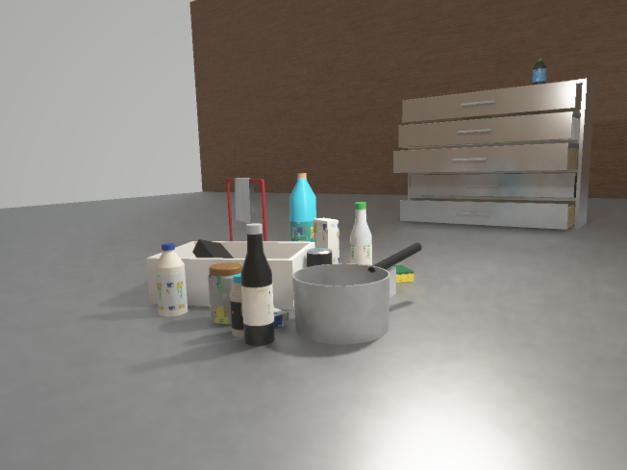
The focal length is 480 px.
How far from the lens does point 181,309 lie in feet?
3.657

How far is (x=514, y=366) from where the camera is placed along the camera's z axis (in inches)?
31.14

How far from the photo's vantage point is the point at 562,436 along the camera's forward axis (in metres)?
0.589

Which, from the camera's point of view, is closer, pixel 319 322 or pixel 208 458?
pixel 208 458

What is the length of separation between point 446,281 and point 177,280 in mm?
742

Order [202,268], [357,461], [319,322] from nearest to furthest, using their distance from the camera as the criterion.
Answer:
[357,461] < [319,322] < [202,268]

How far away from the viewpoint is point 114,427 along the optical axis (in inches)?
24.94

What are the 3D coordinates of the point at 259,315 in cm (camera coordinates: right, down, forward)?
(-10.3, 15.4, 90.1)

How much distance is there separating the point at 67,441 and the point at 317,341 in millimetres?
458

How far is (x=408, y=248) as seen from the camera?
1.126 meters

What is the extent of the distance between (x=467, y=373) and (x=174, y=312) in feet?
2.184

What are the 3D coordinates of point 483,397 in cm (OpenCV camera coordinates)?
(24.6, 23.6, 69.1)

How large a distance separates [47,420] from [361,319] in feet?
1.748

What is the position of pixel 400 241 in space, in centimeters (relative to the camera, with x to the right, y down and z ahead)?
(37.2, 3.0, 204.6)

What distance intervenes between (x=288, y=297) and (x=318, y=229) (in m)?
0.358

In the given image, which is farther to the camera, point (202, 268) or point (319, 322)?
point (202, 268)

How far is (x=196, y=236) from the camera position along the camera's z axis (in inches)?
93.02

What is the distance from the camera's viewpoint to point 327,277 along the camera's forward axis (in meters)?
1.081

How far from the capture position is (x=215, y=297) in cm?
102.1

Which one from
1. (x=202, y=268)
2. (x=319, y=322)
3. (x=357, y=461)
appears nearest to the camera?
(x=357, y=461)

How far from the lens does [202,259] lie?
1161 mm

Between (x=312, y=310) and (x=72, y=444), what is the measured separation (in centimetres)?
45.7
